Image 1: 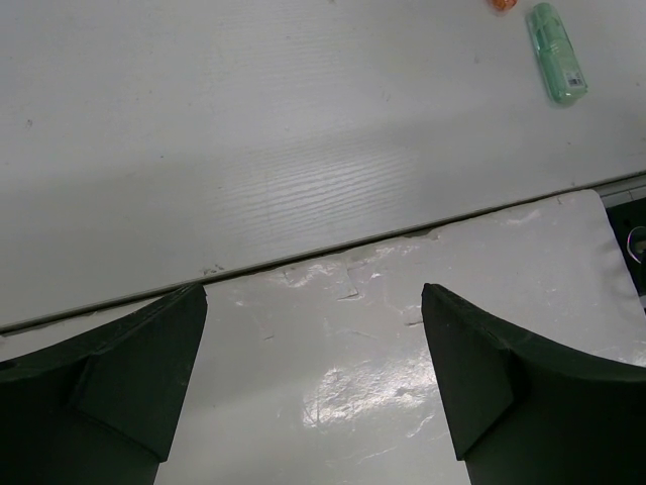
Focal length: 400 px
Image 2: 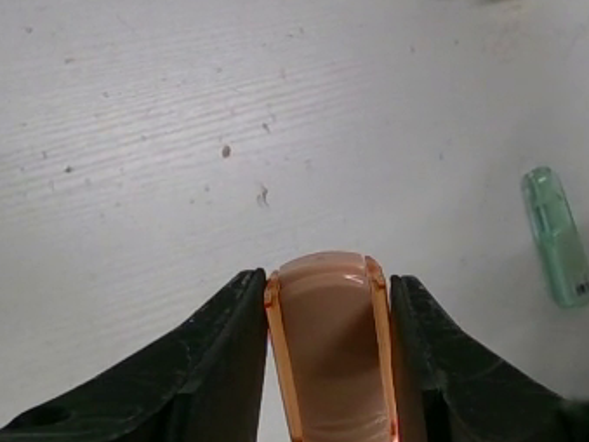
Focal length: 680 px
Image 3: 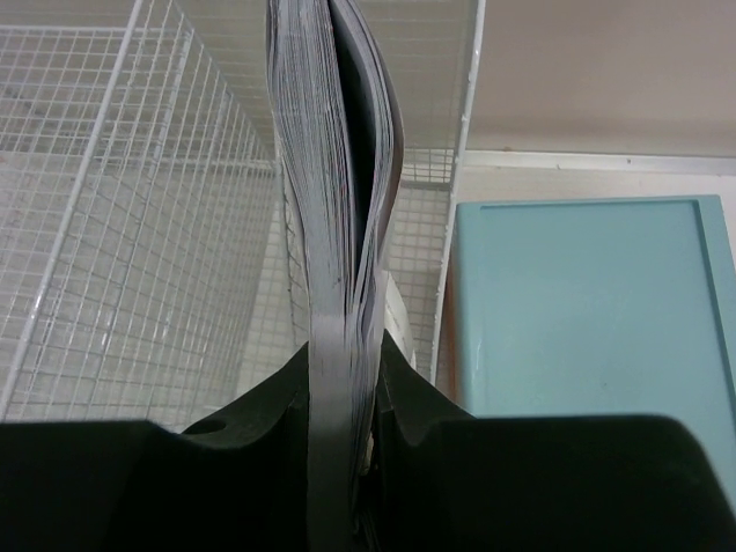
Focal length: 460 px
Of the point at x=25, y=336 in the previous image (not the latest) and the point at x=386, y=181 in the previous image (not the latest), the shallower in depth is the point at x=25, y=336 in the previous image (not the latest).
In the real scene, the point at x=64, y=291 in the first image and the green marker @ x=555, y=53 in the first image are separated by 38.5 cm, point to point.
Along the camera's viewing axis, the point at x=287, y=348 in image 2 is 9.9 cm out.
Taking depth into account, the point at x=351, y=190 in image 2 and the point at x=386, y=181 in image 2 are 2.2 cm apart.
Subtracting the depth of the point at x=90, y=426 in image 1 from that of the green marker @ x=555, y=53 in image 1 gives 23.0 cm.
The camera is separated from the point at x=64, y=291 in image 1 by 22.2 cm.
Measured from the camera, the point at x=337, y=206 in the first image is 26.2 cm away.
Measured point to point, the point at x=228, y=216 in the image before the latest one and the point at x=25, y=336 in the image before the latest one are 9.9 cm apart.
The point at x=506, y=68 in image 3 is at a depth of 36.9 cm.
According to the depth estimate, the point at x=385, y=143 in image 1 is 27.7 cm from the camera.
